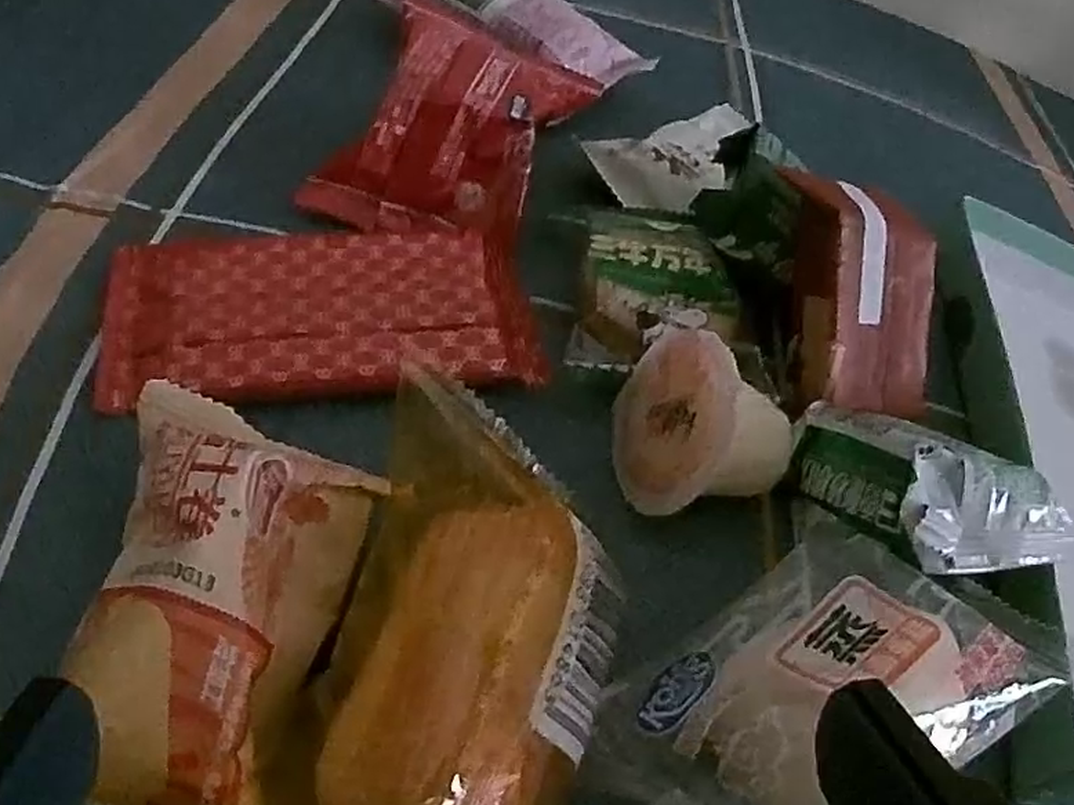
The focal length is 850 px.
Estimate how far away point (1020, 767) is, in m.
0.174
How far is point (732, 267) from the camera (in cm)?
24.4
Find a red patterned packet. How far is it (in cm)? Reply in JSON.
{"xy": [330, 314], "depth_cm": 22.3}
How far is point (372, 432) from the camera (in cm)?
21.5
